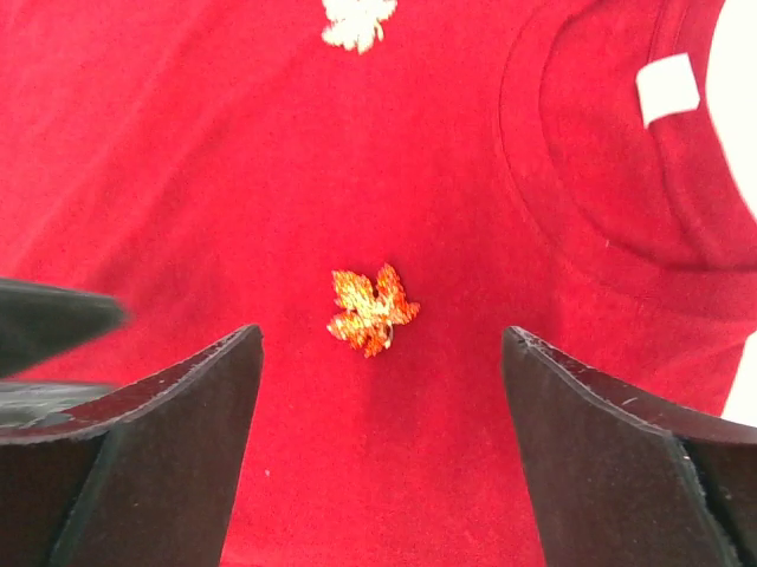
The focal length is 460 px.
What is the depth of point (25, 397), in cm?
13.9
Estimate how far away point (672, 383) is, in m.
0.19
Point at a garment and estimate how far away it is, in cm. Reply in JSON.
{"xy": [204, 158], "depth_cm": 29.3}
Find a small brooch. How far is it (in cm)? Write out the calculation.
Position in the image: (371, 313)
Endpoints: (336, 337), (395, 270)
Span in pixels = sqrt((395 - 336)**2 + (337 - 270)**2) = 89 px
Real span ~ 4.7 cm
Depth = focal length * real span / span in pixels = 460 * 4.7 / 89 = 24.3 cm
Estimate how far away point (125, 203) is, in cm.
30.9
